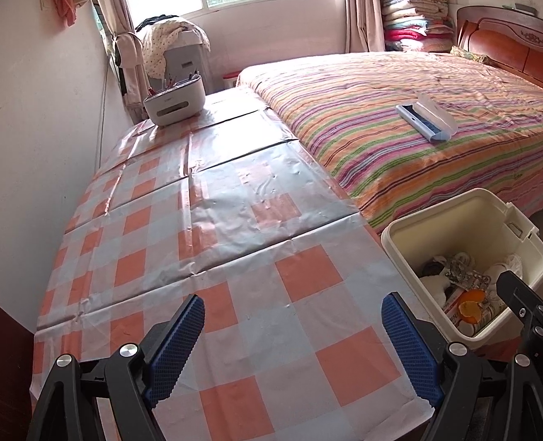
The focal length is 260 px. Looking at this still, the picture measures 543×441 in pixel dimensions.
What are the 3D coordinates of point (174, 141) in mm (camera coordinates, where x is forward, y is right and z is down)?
(642, -268, -216)

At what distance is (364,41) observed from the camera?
2.153 m

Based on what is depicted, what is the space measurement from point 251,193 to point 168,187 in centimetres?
18.8

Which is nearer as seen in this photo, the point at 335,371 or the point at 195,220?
the point at 335,371

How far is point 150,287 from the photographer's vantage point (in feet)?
0.957

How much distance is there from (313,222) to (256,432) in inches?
9.52

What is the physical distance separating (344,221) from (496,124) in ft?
1.867

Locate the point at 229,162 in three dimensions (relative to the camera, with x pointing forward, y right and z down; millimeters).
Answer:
(477, -80, -111)

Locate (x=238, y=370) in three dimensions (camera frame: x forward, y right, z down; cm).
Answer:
(19.9, -3.2, 13.3)

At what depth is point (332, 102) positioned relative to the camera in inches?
24.07

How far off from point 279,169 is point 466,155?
0.358 m

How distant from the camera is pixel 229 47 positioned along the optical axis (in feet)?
7.123

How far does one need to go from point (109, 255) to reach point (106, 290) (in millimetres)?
76

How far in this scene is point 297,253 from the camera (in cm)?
28.4

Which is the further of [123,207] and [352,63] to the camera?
[352,63]

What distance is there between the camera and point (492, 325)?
156mm

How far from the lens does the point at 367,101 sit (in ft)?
1.890

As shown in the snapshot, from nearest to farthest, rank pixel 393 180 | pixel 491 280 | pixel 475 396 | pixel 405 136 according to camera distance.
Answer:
pixel 475 396 < pixel 491 280 < pixel 393 180 < pixel 405 136

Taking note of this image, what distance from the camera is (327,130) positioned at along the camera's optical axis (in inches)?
20.11

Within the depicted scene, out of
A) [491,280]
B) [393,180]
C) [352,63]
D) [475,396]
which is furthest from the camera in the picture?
[352,63]

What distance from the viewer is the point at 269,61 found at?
93.28 inches

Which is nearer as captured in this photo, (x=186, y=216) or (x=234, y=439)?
(x=234, y=439)

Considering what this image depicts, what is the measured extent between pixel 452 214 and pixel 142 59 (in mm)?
1821
